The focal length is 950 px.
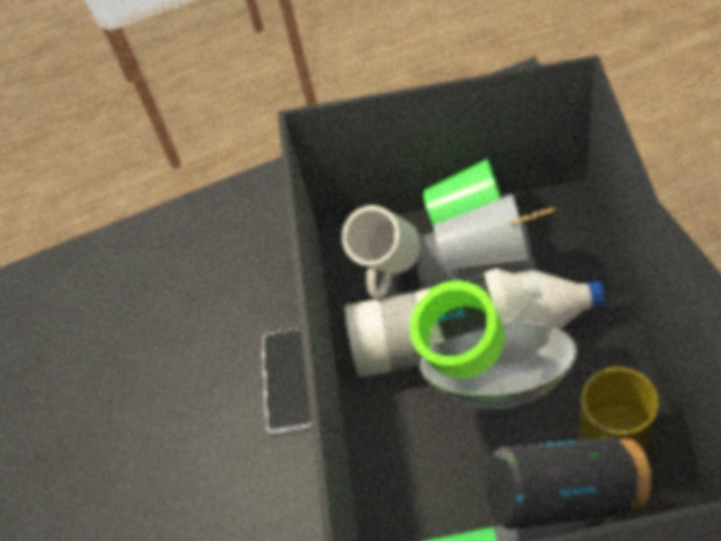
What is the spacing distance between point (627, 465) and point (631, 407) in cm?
18.0

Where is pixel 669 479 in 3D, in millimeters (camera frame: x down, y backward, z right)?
(237, -1033, 351)

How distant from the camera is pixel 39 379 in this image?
1259 millimetres

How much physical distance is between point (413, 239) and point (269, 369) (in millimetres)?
244

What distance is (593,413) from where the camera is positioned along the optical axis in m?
1.094

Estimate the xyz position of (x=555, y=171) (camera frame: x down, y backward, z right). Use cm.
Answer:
(-13.8, -130.2, 27.3)

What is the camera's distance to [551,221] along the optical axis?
50.63 inches

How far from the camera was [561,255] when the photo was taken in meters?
1.248

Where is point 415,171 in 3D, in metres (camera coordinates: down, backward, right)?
(-0.132, -1.271, 0.076)

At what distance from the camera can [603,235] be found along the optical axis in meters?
1.258

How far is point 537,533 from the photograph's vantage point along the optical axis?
96.9 centimetres

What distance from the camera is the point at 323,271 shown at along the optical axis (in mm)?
1293

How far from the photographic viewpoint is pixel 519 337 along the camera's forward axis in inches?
43.17

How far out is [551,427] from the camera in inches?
43.17

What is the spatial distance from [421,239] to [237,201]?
0.326 m
